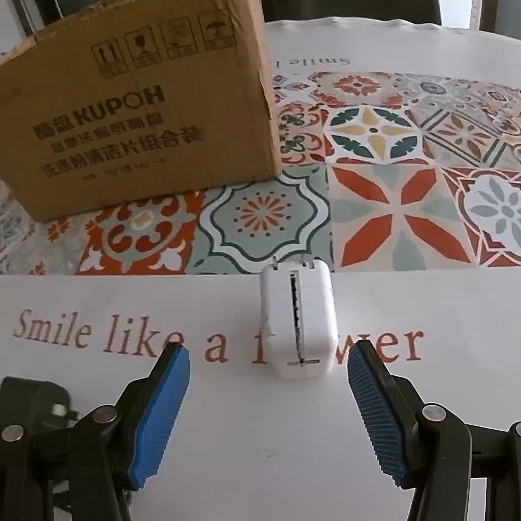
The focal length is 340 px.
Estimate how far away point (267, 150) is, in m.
0.217
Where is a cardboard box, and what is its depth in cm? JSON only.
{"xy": [142, 94], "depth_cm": 17.5}
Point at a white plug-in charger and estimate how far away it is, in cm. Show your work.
Location: (299, 323)
Edge pixels: (261, 323), (335, 315)
Size in pixels = √((335 - 261)² + (323 - 315)²) = 74 px
Real size ≈ 2.9 cm
Distance = focal length · real size / size in pixels = 340 · 2.9 / 74 = 13.3 cm
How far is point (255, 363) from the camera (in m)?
0.167
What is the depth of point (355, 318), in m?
0.173
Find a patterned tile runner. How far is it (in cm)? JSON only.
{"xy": [405, 171], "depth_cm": 23.4}
